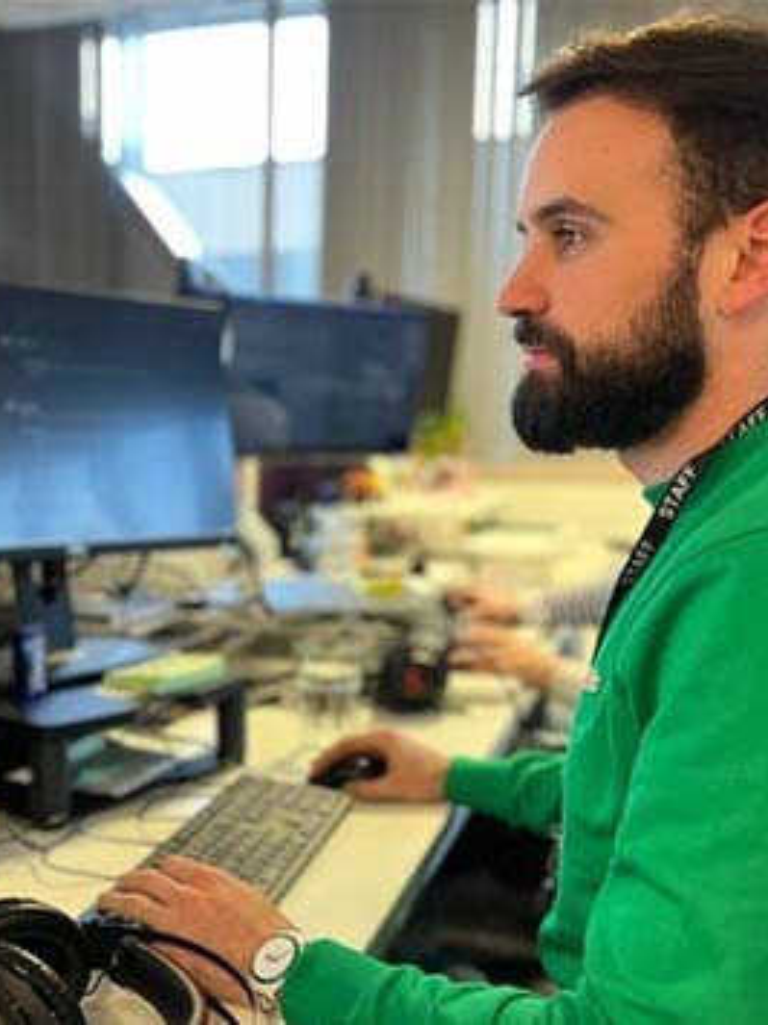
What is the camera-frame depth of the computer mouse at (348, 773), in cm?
122.2
